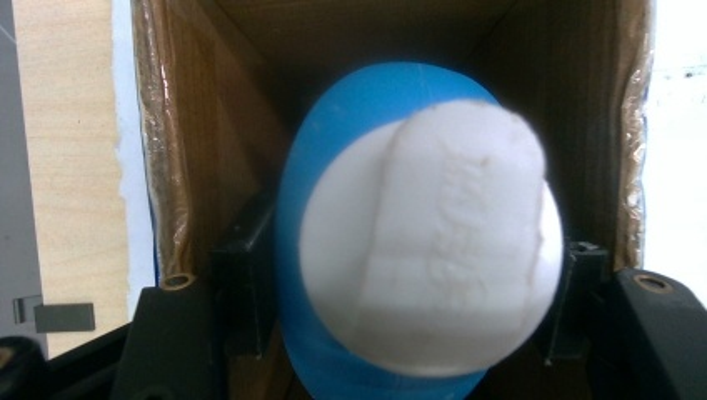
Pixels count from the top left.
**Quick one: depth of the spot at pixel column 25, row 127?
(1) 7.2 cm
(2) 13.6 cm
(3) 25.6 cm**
(3) 25.6 cm

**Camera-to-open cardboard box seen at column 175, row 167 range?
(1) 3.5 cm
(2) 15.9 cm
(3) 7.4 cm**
(3) 7.4 cm

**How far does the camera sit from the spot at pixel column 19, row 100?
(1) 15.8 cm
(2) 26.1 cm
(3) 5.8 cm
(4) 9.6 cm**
(2) 26.1 cm

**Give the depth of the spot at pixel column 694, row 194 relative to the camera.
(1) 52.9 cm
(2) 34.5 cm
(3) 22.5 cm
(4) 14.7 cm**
(3) 22.5 cm

